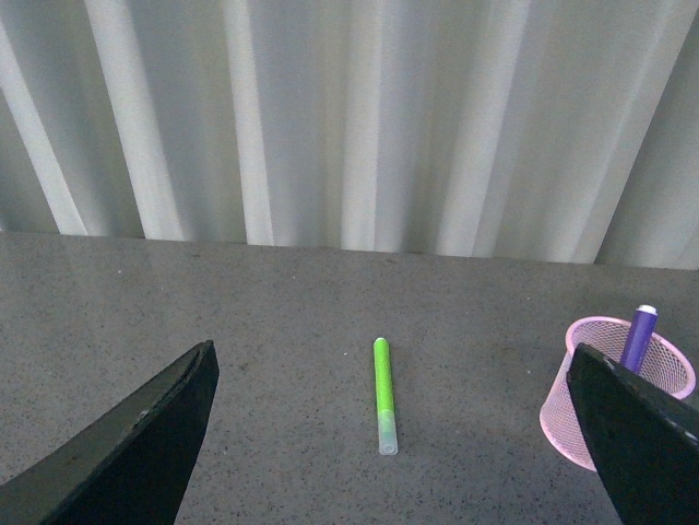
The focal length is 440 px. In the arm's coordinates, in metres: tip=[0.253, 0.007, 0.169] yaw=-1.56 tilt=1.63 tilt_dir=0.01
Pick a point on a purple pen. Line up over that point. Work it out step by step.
Purple pen: pixel (647, 314)
Going straight down, the gripper lands: below the image
Gap right in the image ≈ 0.236 m
Gap up in the image ≈ 0.213 m
Image right, in the arm's axes = (cos(yaw), sin(yaw)) = (cos(-1.56), sin(-1.56)) = (0.011, -1.000)
Image up, in the arm's axes = (-sin(yaw), cos(yaw)) = (1.000, 0.011)
Move = gap right × image right + gap up × image up = 0.236 × (0.011, -1.000) + 0.213 × (1.000, 0.011) = (0.216, -0.234) m
Target = tip + move = (0.253, 0.007) + (0.216, -0.234) = (0.469, -0.227) m
Distance to move = √(0.216² + (-0.234)²) = 0.318 m
Lined up before the move (within 0.02 m)? 0.318 ≥ 0.02, so no
